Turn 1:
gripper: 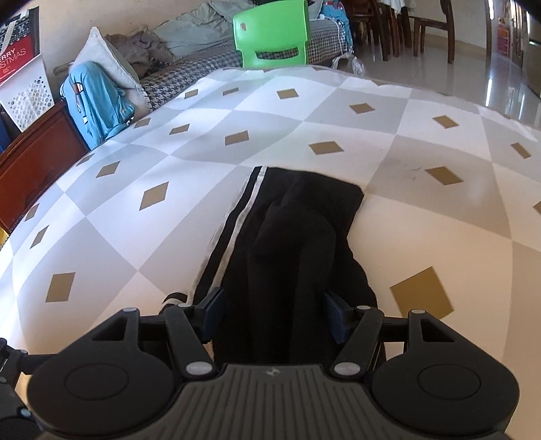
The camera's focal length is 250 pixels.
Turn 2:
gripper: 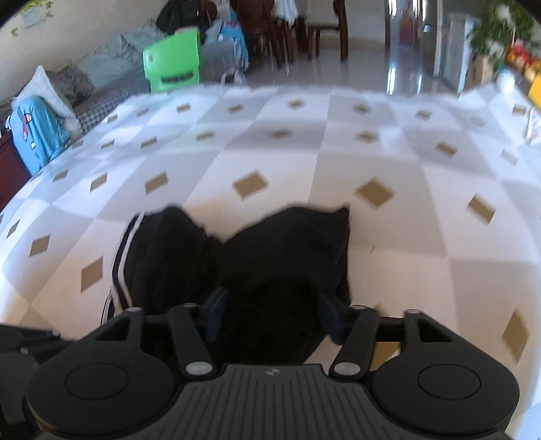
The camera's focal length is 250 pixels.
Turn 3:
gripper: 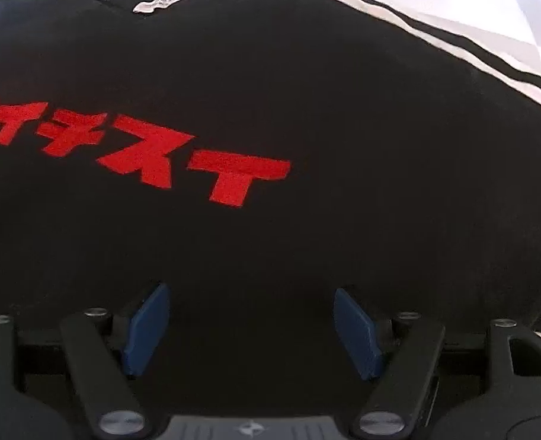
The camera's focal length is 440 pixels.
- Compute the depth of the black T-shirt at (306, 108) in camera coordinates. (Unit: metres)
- 0.207 metres
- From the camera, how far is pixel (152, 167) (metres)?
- 0.193 metres
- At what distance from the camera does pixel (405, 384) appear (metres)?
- 0.069 metres
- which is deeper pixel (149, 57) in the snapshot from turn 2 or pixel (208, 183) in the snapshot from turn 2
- pixel (149, 57) in the snapshot from turn 2
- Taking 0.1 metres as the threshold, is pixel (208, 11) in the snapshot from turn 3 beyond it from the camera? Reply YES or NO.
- YES
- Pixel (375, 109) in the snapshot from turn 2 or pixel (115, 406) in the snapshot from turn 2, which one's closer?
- pixel (115, 406) in the snapshot from turn 2
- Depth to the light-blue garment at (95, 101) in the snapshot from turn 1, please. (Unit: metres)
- 0.467 metres
